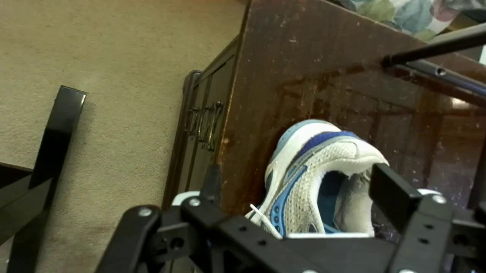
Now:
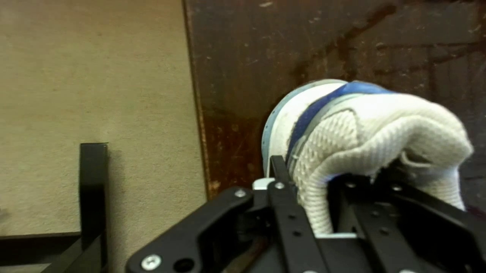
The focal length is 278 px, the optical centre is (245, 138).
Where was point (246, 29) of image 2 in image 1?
[276, 50]
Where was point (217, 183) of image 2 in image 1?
[227, 140]
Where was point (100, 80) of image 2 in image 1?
[97, 33]
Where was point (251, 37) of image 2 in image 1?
[277, 56]
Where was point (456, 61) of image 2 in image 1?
[388, 114]
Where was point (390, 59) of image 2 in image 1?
[352, 99]
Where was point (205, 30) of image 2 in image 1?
[251, 42]
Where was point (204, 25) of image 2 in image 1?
[251, 39]
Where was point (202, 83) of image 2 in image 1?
[239, 75]
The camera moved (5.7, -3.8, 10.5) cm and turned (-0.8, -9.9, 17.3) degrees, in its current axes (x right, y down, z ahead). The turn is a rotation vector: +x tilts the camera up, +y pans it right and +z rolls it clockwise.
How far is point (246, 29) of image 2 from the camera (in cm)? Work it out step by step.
Same point in image 1: (276, 50)
Lens distortion: small
Without the rotation = (276, 50) rotated by (0.8, 9.9, -17.3) degrees = (296, 31)
Parallax in x = 296 - 246 = 50 px
Pixels from centre = 296 - 245 = 51 px
Depth = (focal length * move right - pixels from centre * move ahead) / parallax = (278 * 5.7 - 51 * 10.5) / 50 = (1584.6 - 535.5) / 50 = 1049.1 / 50 = 21.0 cm
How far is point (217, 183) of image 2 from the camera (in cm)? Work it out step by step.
Same point in image 1: (227, 140)
Lens distortion: small
Without the rotation = (227, 140) rotated by (0.8, 9.9, -17.3) degrees = (275, 134)
Parallax in x = 275 - 217 = 58 px
Pixels from centre = 275 - 245 = 30 px
Depth = (focal length * move right - pixels from centre * move ahead) / parallax = (278 * 5.7 - 30 * 10.5) / 58 = (1584.6 - 315) / 58 = 1269.6 / 58 = 21.9 cm
